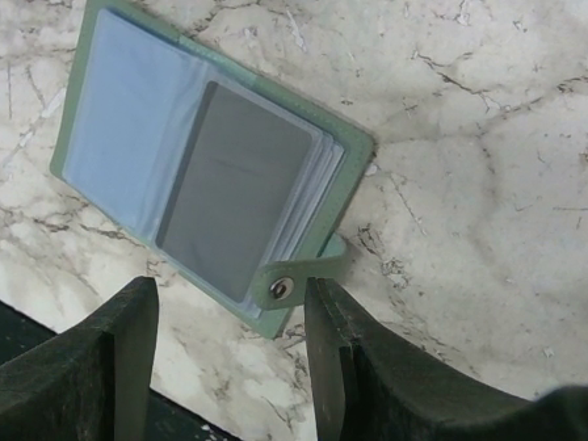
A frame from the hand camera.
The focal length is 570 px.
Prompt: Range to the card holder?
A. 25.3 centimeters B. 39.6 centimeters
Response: A

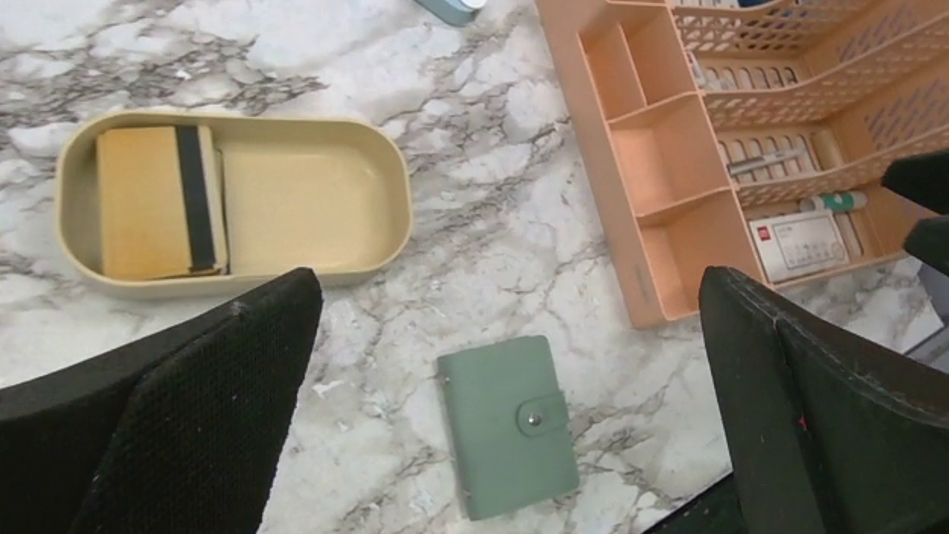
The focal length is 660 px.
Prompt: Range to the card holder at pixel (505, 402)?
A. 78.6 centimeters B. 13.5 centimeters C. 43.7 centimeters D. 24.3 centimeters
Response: C

